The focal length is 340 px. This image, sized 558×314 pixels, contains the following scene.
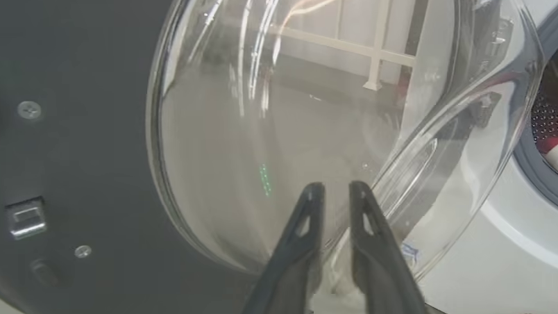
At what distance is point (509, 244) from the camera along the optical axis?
451 millimetres

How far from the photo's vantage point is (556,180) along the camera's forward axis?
0.408m

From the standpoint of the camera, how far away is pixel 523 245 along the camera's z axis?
443 mm

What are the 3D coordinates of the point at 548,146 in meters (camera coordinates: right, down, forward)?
(0.400, -0.014, 0.443)

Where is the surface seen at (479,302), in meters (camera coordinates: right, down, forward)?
(0.332, 0.246, 0.529)

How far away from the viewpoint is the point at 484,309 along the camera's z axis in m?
0.528

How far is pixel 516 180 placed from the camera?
0.425 metres

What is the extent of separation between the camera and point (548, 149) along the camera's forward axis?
1.454ft

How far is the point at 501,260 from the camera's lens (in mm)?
471

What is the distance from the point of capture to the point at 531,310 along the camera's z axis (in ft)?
1.551

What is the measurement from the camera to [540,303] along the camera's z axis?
0.459 meters
